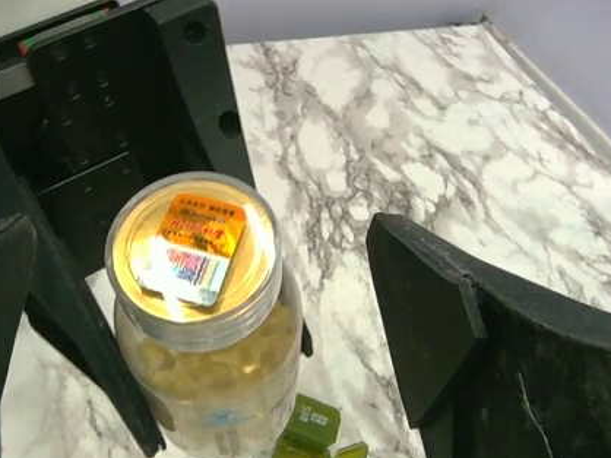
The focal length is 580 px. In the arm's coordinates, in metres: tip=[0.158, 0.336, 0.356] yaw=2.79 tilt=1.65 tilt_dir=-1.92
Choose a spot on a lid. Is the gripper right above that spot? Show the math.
Lid: at (193, 246)
Going straight down, the gripper lands at: (201, 224)
Offset right in the image ≈ -0.002 m
Offset up in the image ≈ -0.018 m
Image right, in the arm's axes = (cos(yaw), sin(yaw)) = (cos(2.79), sin(2.79)) = (-0.939, 0.344)
Image up, in the arm's axes = (-sin(yaw), cos(yaw)) = (-0.344, -0.939)
Move = offset right × image right + offset up × image up = -0.002 × (-0.939, 0.344) + (-0.018) × (-0.344, -0.939) = (0.008, 0.016) m
New position = tip + move = (0.158, 0.336) + (0.008, 0.016) = (0.166, 0.352) m
Distance to move = √(0.008² + 0.016²) = 0.018 m
Lined up (within 0.02 m)? 0.018 < 0.02, so yes
